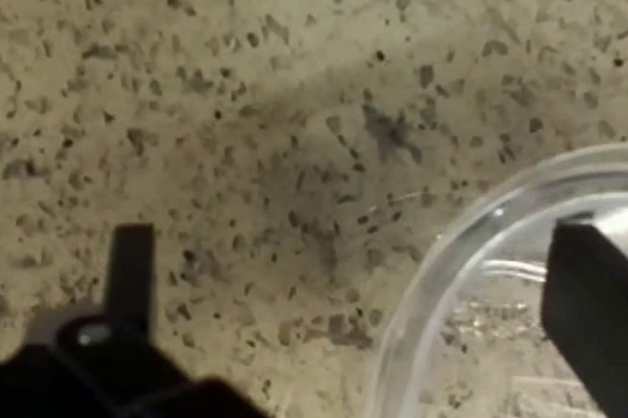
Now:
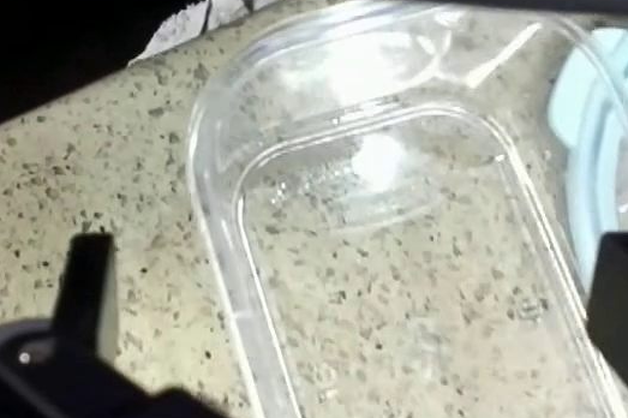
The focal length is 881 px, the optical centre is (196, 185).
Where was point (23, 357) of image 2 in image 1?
on the gripper
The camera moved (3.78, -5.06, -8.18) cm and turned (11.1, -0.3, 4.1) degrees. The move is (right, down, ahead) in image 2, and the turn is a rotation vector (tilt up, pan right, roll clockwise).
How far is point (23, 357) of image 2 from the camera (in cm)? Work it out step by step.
In image 1: it moves with the camera, so can't triangulate
Depth by eye ≈ 11.4 cm
